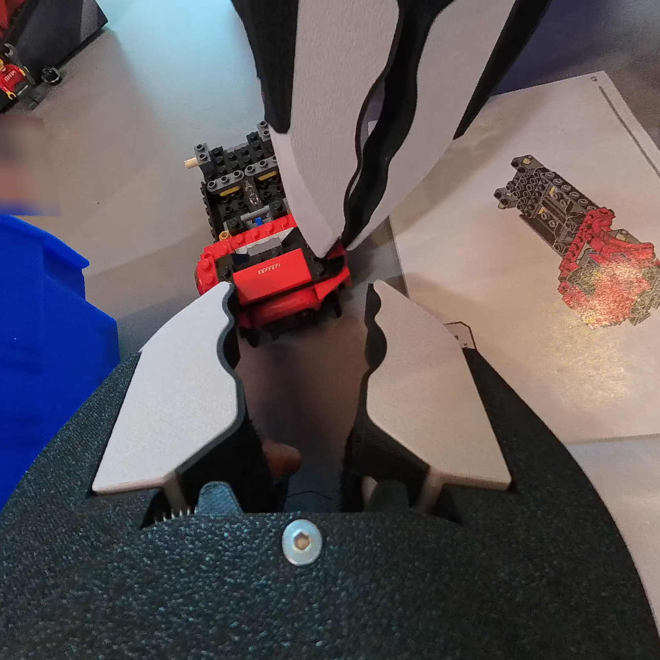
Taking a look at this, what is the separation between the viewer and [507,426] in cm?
7.5

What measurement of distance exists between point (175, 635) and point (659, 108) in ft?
0.894

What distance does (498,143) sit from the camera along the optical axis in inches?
7.14

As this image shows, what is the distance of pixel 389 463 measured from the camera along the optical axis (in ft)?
0.237

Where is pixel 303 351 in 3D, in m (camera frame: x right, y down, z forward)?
(-0.013, 0.009, 0.160)

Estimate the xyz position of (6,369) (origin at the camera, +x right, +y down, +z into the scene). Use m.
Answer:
(-0.098, 0.012, 0.095)

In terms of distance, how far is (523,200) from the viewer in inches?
6.64

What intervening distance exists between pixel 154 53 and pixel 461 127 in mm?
289

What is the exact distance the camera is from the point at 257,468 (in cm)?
11.7

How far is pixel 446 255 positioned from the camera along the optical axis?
0.165 metres

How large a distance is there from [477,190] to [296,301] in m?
0.112

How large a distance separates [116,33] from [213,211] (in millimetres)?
258

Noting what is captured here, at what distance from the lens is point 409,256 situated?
167 mm

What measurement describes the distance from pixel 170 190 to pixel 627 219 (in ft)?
0.797

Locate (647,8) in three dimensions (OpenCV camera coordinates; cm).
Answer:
(18.3, -18.7, 19.9)

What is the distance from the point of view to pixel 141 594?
0.149ft

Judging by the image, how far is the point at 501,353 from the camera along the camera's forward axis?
0.484ft

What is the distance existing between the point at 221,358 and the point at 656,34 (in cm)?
29.0
